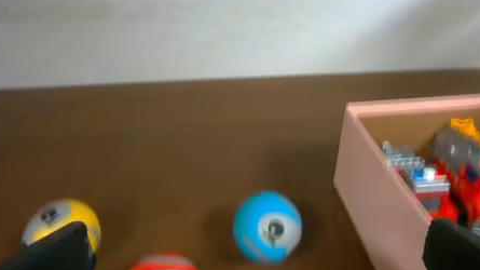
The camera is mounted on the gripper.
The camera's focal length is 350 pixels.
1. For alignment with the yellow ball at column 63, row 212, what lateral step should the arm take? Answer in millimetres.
161 millimetres to the left.
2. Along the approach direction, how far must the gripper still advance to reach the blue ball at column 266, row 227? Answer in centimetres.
The blue ball at column 266, row 227 is 14.1 centimetres ahead.
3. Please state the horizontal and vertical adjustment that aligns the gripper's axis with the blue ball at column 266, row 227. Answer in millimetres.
Move the gripper 4 millimetres to the right and 131 millimetres down.
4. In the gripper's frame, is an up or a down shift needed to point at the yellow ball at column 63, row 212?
It's down in the gripper's frame.
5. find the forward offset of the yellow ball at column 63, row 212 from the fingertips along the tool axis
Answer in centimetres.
14.7 centimetres from the fingertips.
